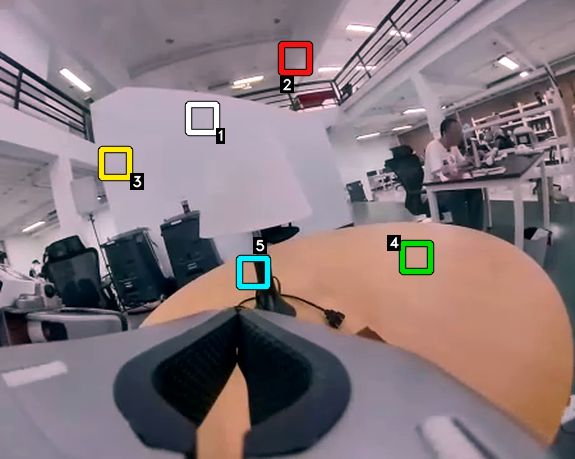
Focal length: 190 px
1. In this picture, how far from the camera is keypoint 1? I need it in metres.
2.35
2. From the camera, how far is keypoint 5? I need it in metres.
0.64
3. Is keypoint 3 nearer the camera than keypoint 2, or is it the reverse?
keypoint 3
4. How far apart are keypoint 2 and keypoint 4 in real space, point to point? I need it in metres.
7.03
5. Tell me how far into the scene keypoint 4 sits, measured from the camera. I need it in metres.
0.47
